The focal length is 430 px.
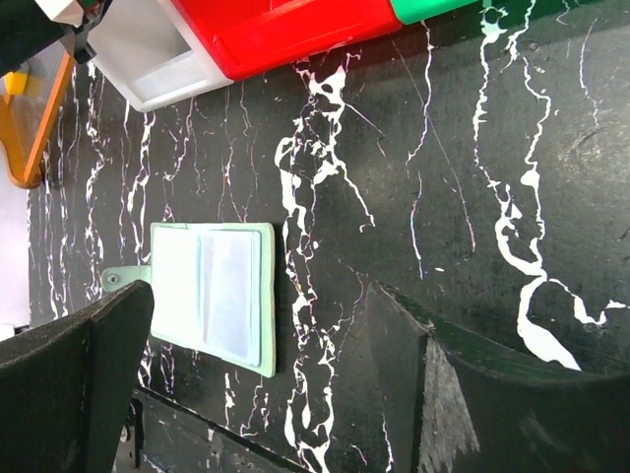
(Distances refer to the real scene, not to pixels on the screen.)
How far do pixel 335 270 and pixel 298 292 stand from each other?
0.033m

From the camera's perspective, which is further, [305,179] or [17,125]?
[17,125]

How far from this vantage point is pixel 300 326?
0.904 feet

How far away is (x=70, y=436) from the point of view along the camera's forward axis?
0.085m

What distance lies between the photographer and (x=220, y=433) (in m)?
0.336

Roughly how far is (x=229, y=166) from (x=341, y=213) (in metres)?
0.110

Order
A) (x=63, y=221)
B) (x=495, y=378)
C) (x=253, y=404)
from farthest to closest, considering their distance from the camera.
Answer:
(x=63, y=221) → (x=253, y=404) → (x=495, y=378)

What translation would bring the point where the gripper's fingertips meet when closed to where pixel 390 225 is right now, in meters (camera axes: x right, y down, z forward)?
(0.061, -0.025, 0.086)

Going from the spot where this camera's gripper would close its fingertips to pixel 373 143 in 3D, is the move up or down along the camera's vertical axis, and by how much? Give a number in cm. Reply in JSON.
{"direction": "up", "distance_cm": 7.0}

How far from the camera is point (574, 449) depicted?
0.055 metres

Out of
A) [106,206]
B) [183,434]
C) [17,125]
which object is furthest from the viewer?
[17,125]

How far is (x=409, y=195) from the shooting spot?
22.6 centimetres

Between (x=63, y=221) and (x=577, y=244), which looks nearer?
(x=577, y=244)

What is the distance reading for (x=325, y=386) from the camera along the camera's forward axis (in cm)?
26.3

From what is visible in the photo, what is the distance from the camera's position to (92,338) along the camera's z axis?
0.313ft

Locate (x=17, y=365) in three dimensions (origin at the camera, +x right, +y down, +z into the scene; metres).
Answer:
(-0.052, 0.023, 0.070)

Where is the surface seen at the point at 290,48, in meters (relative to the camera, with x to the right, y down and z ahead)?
(-0.014, -0.102, 0.233)

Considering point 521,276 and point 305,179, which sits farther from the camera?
point 305,179

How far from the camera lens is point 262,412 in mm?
299

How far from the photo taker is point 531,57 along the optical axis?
19.0cm

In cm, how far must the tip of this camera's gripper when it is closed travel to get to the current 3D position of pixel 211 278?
18.2

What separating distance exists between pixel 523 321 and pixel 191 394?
27.2 centimetres

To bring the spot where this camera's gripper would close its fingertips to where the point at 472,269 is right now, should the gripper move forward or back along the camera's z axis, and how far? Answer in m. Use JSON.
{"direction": "forward", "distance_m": 0.059}

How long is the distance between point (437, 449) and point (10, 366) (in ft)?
0.271

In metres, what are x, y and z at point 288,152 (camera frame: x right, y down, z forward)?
(-0.018, -0.055, 0.279)

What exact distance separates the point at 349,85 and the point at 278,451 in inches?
9.59

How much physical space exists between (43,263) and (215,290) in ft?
1.414
